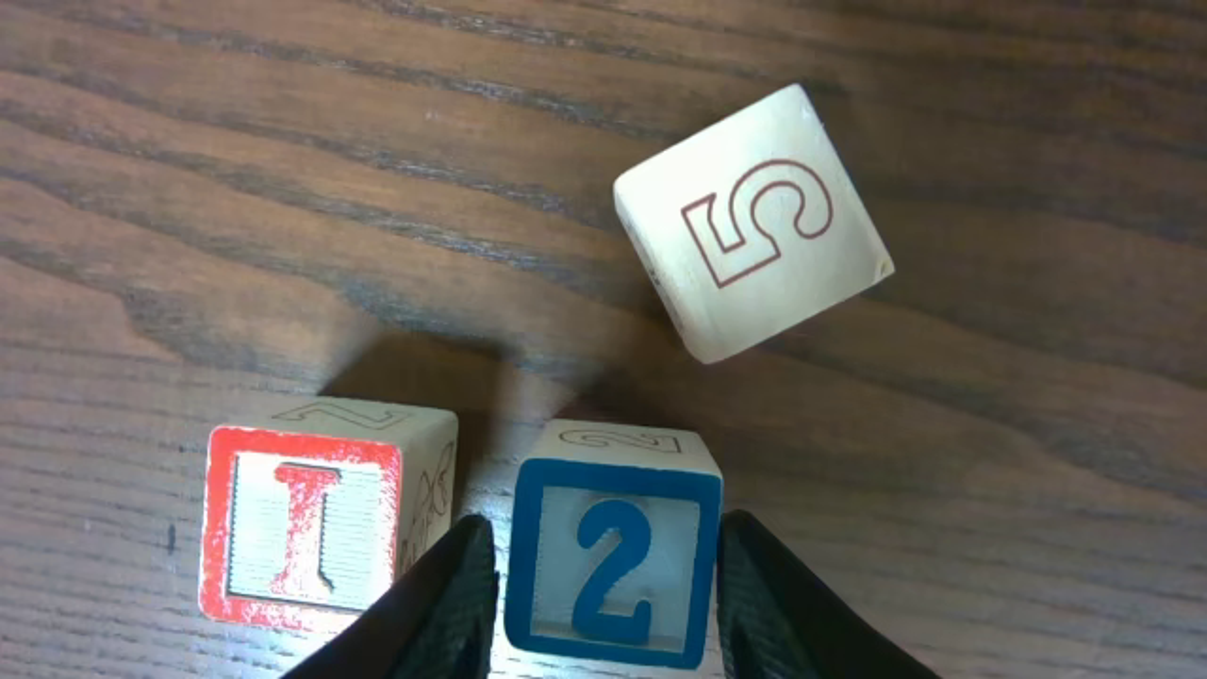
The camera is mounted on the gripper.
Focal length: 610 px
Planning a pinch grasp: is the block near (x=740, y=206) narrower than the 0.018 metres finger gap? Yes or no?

no

